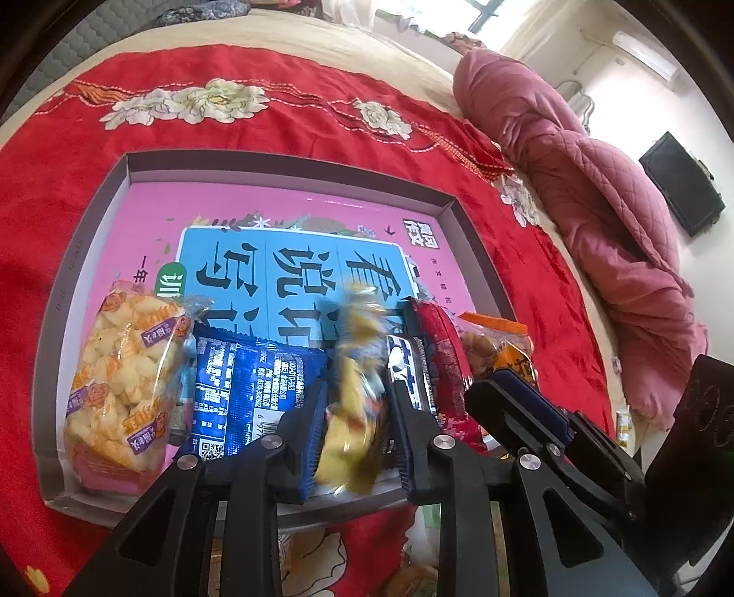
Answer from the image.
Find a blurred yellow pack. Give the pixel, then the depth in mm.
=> (356, 391), 109 mm
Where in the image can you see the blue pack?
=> (248, 391)
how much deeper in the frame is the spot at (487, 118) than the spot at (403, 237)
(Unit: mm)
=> Approximately 281 mm
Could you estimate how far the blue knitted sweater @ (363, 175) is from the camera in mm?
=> Not found
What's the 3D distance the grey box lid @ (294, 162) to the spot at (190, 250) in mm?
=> Approximately 103 mm
